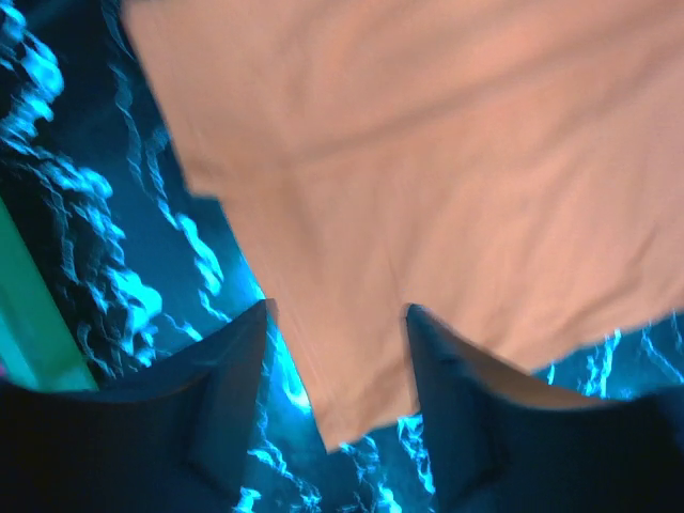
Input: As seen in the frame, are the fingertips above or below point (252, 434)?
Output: Above
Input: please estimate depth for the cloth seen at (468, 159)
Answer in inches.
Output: Approximately 10.6 in
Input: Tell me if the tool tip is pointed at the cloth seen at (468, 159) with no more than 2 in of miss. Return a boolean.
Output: False
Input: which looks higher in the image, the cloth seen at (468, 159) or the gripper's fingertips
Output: The cloth seen at (468, 159)
